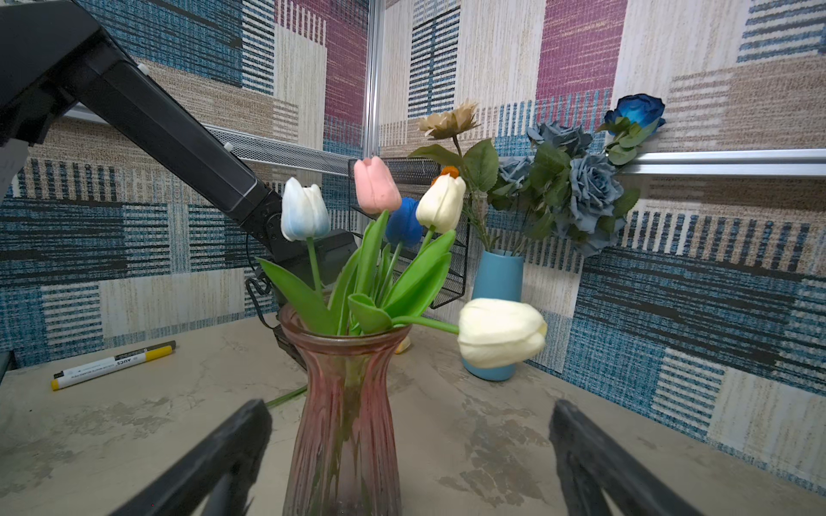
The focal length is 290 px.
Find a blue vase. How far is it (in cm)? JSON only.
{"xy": [497, 284], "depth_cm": 50.2}
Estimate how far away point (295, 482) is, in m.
0.21
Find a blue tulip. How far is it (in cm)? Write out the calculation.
Position in the image: (402, 231)
Edge pixels: (402, 243), (409, 198)
Size in the image = sqrt((409 - 402)^2 + (243 - 198)^2) = 46 px
Real size ≈ 4.1 cm
Distance = focal length * real size / size in the image = 290 * 4.1 / 46 = 25.8 cm
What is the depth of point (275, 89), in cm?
72.2
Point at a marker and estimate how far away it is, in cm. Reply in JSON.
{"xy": [93, 370], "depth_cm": 45.1}
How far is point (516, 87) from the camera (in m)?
0.61
